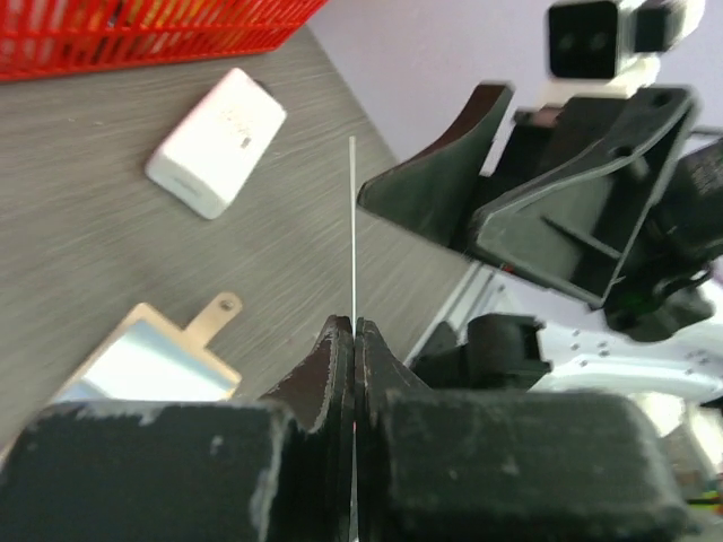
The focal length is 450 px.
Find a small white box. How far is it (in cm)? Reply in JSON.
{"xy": [205, 163], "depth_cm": 38.8}
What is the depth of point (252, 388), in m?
0.385
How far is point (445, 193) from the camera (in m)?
0.239
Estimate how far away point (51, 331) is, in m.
0.299
